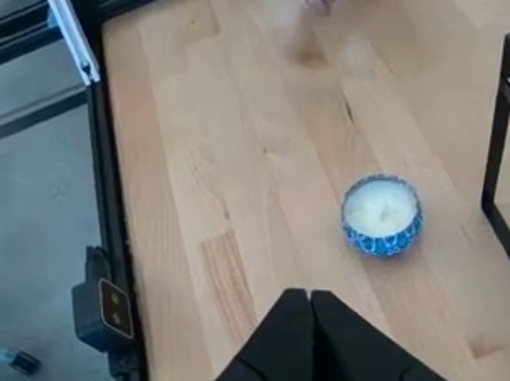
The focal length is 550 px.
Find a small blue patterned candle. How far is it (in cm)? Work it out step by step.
Pixel: (382, 206)
Endpoints: (341, 214), (421, 214)
Span in the image = 421 - 341 = 80 px
True span ≈ 6.0 cm
Depth = focal length × true span / span in the image = 550 × 6.0 / 80 = 41.2 cm
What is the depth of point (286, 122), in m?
0.54
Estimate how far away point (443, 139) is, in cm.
48.0
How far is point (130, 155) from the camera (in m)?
0.57
